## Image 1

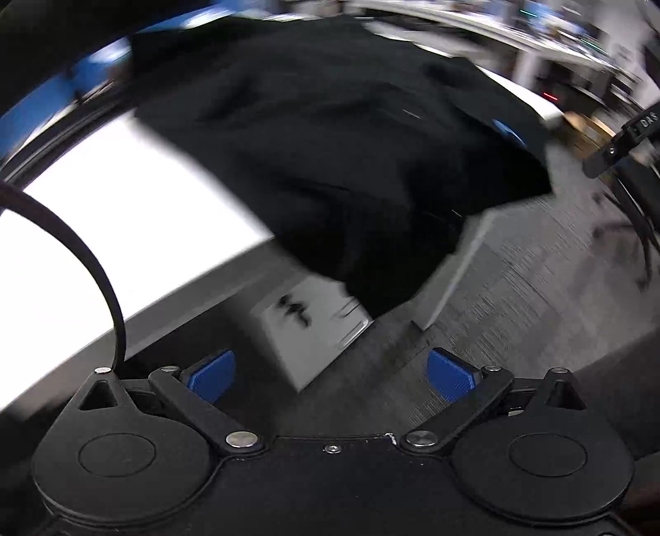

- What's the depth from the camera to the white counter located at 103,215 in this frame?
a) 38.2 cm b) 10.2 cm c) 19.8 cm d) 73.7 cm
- c)
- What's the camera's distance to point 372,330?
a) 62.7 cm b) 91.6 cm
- b)
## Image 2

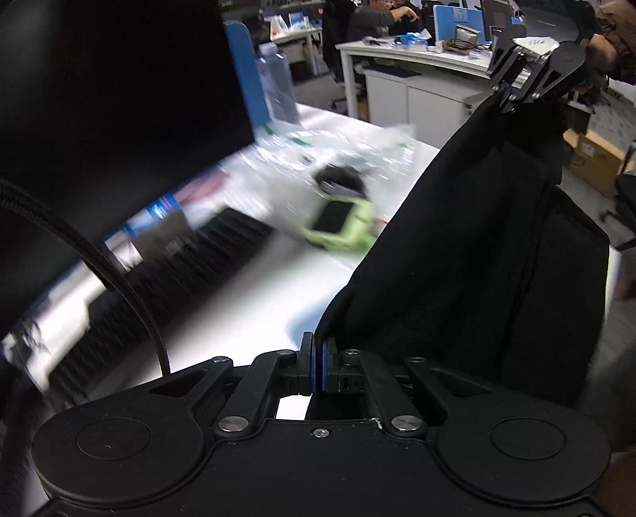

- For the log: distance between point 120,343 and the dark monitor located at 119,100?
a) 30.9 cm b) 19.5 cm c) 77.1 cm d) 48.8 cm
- a)
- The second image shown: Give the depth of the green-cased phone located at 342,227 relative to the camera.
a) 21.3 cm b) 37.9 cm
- b)
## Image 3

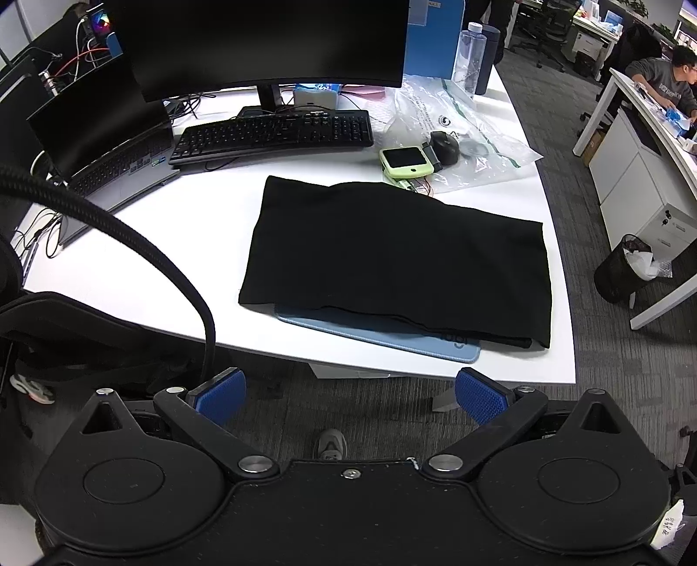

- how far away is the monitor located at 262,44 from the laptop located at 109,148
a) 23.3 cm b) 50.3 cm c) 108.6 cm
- b)
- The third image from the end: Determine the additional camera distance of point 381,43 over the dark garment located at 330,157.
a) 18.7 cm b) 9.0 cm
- a)
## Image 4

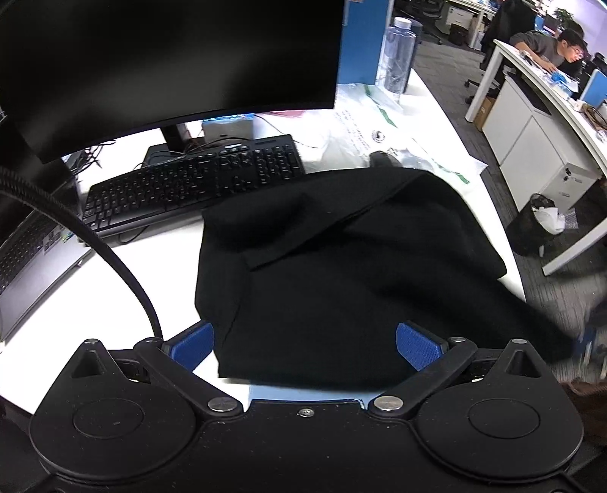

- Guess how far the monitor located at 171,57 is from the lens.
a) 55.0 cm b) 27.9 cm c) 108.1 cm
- b)
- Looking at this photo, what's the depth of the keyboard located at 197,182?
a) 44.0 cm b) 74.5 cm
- a)
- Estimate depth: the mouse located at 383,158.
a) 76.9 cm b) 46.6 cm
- b)
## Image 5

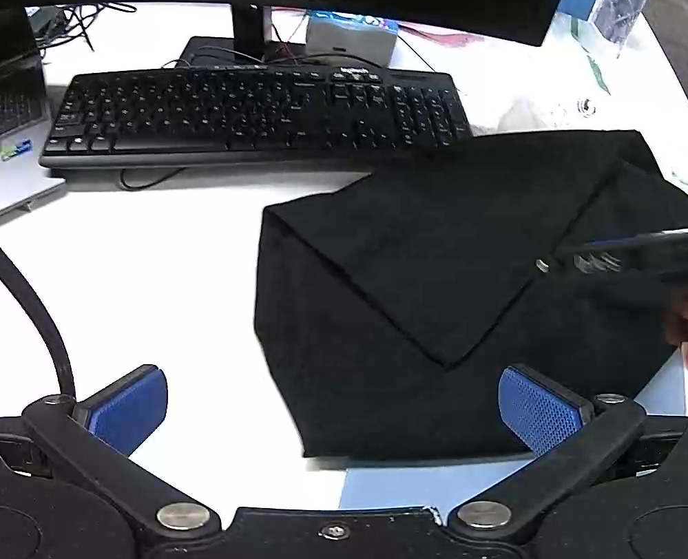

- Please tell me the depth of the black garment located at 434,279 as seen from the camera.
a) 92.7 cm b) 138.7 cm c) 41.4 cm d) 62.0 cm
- c)
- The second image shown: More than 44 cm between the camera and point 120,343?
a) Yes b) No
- b)
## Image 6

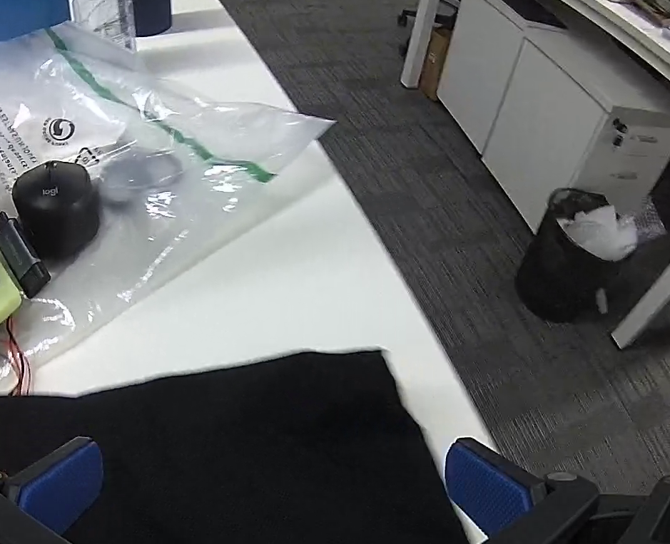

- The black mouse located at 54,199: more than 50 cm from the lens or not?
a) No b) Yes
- a)
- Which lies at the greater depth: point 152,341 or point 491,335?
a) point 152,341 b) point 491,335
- b)
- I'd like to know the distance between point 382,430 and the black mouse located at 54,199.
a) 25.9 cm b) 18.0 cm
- a)
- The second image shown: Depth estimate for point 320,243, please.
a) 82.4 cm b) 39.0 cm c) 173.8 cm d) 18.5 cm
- b)
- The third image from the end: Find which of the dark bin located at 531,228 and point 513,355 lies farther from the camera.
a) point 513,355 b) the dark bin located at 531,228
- b)
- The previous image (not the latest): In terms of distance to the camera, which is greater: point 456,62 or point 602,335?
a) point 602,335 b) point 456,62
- b)
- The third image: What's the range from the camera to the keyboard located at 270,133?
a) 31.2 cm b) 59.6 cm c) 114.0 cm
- b)
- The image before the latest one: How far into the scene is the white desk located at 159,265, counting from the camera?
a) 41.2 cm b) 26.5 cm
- a)
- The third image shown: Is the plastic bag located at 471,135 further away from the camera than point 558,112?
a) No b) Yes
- a)
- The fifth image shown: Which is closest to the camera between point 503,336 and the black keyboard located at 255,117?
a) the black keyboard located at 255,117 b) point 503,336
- b)
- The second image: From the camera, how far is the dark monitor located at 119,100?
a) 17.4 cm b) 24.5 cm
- b)
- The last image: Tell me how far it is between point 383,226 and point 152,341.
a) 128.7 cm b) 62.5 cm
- a)
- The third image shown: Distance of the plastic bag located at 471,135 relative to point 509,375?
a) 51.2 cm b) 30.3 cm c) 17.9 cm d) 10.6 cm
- a)
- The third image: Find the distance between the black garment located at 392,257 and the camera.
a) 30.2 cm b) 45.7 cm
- b)
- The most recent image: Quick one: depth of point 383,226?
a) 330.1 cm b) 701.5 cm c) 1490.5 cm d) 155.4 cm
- d)
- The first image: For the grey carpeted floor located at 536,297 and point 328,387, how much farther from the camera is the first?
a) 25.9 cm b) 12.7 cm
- b)
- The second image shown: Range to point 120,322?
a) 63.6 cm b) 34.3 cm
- b)
